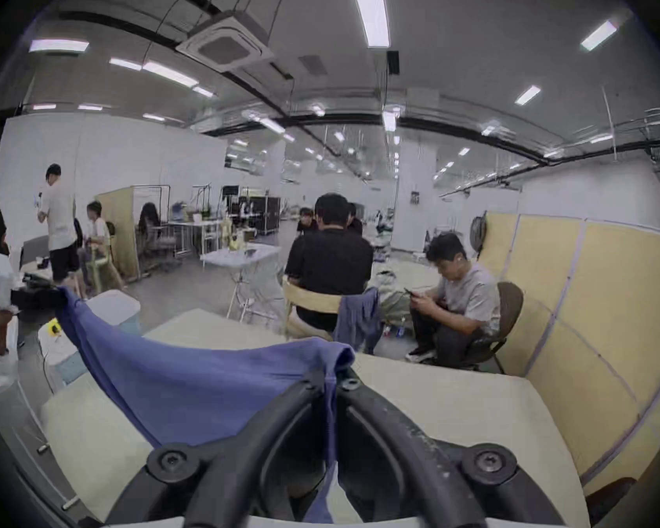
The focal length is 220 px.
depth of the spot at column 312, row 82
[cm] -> 551.5 centimetres
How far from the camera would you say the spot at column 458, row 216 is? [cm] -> 600.7 centimetres
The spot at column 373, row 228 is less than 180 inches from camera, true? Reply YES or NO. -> NO
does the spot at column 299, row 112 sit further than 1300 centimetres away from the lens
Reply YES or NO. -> NO
